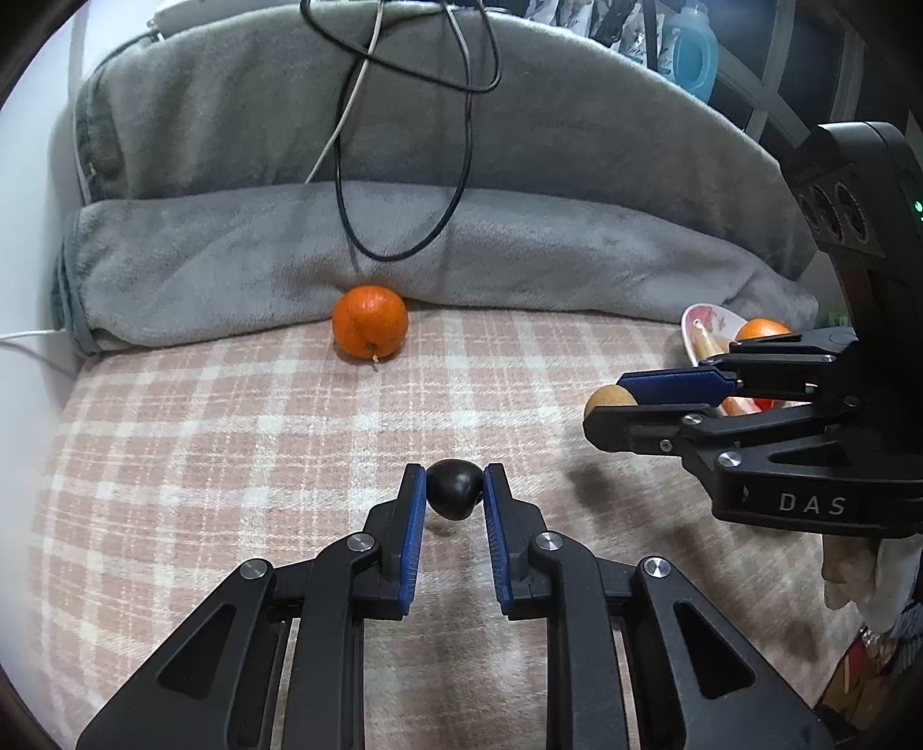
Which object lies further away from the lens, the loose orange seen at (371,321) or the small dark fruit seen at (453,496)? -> The loose orange.
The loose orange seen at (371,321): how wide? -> 41 millimeters.
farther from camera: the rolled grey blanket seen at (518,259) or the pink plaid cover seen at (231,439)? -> The rolled grey blanket.
